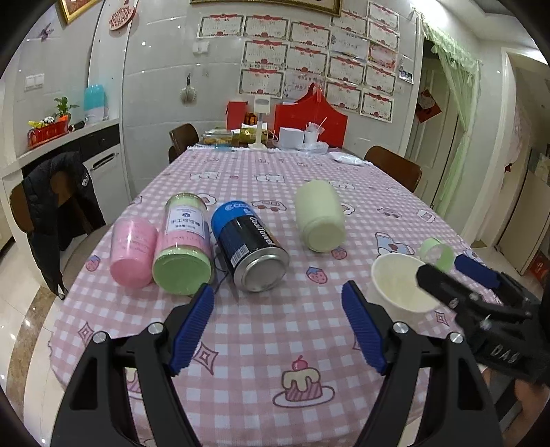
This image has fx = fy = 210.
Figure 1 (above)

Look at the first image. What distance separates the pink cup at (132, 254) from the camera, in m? 0.187 metres
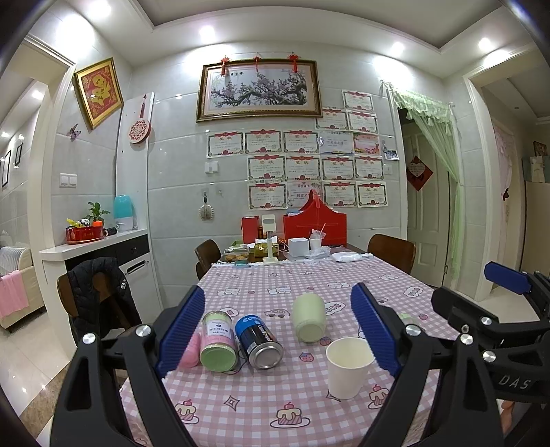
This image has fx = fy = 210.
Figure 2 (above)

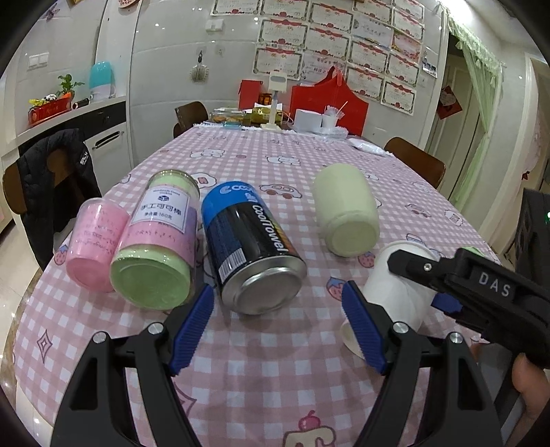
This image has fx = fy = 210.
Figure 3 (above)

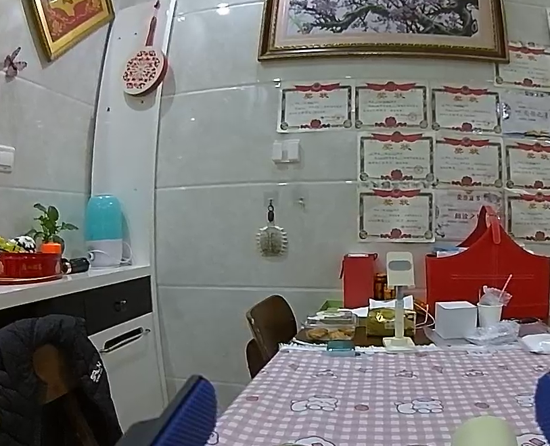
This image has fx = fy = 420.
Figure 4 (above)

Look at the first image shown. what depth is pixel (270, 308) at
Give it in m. 0.221 metres
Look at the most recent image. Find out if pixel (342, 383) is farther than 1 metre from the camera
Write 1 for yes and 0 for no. 0
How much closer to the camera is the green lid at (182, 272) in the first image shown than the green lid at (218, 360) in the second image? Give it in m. 0.113 metres
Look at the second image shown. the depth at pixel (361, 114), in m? 1.474 metres
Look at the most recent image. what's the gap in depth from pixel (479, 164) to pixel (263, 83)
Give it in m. 0.223 metres
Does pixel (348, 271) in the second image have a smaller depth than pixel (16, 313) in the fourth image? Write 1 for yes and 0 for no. 1
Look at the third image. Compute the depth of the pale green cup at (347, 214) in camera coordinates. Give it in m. 0.196 metres
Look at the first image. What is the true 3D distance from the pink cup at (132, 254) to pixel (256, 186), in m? 0.353 metres
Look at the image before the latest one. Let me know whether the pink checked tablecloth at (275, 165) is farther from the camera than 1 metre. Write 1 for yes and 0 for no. 0
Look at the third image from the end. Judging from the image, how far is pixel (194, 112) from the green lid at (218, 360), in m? 1.693 metres
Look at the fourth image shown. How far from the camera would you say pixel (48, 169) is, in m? 1.506 metres
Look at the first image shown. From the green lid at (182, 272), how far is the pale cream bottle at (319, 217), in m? 0.184 metres
